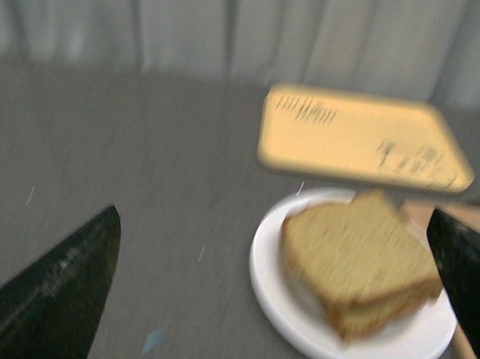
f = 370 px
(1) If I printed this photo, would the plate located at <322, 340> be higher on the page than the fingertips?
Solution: No.
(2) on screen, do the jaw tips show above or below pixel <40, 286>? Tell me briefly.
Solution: The jaw tips appear above pixel <40, 286> in the picture.
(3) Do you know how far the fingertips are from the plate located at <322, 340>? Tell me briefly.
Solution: About 272 mm straight-line.
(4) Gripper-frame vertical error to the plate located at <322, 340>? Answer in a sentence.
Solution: Move 240 mm down.
